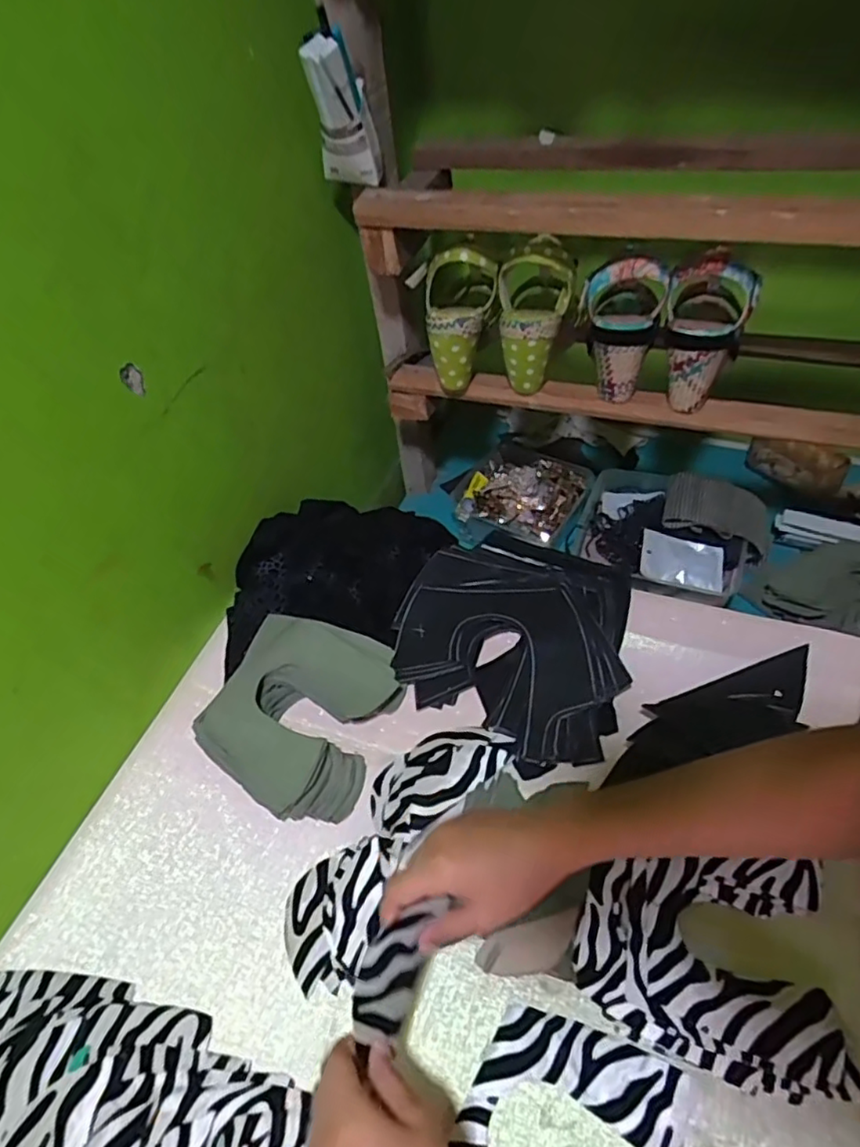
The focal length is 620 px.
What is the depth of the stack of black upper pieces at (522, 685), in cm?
60.9
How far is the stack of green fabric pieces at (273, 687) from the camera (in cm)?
56.5
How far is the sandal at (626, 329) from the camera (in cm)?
63.6
